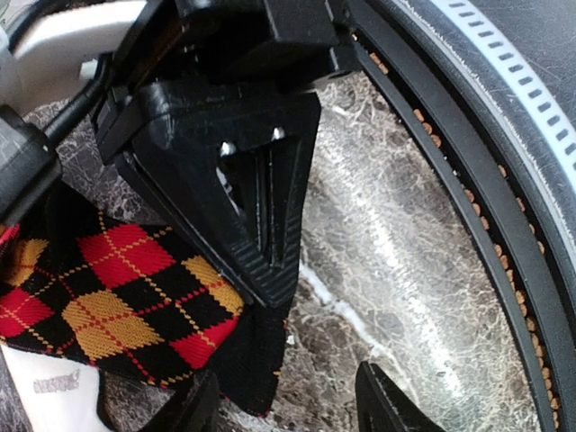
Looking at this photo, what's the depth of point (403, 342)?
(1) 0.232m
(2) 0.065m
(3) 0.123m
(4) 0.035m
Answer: 3
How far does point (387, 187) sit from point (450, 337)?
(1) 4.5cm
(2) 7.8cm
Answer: 2
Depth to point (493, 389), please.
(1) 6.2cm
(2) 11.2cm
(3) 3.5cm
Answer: 2
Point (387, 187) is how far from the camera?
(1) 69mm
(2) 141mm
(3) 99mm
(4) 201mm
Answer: 2
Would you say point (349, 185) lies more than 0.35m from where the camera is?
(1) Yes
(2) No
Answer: 2
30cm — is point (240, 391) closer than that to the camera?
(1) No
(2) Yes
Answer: 2
